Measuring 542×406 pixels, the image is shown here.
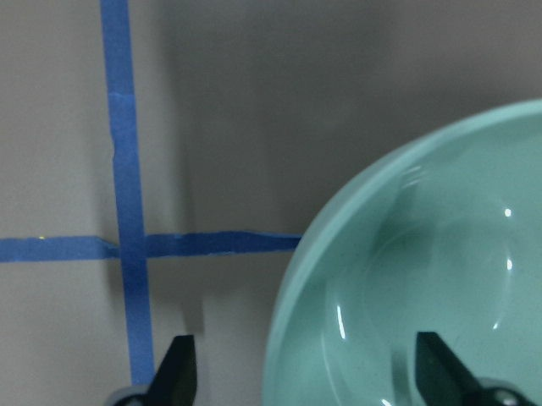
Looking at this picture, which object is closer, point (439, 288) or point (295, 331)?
point (295, 331)

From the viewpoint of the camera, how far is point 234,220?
0.529 feet

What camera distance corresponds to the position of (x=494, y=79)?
0.536 feet

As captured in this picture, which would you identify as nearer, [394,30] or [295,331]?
[295,331]

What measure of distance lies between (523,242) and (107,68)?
18.1 cm

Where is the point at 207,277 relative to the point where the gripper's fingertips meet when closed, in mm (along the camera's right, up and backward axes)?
(-40, 27, -4)

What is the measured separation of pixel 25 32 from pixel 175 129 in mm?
62

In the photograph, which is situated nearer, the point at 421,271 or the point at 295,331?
the point at 295,331

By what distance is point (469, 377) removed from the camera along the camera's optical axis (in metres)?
0.11

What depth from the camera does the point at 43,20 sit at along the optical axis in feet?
0.46

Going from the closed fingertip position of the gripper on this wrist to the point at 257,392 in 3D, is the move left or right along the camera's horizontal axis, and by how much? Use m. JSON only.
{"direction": "left", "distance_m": 0.020}

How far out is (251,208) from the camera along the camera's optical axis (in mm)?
161

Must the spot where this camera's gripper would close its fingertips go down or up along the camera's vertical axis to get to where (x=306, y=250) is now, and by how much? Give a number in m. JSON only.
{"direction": "up", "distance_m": 0.041}

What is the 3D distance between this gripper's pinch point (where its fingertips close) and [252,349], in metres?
0.03

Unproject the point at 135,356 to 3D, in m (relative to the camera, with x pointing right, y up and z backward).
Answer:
(-0.059, -0.064, -0.166)

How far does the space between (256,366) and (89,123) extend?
0.12 meters

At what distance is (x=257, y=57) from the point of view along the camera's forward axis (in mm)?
152

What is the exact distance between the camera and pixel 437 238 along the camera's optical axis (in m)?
0.16

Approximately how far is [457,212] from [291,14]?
10.2cm

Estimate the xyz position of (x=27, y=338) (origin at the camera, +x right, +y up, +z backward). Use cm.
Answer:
(-10.0, -5.5, -16.0)

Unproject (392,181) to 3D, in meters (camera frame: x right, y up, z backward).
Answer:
(0.046, 0.009, -0.151)

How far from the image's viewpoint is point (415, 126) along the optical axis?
0.16 m

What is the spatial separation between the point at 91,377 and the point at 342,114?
0.499 ft

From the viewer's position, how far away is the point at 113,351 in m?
0.17

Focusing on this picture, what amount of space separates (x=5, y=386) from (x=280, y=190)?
0.14 meters
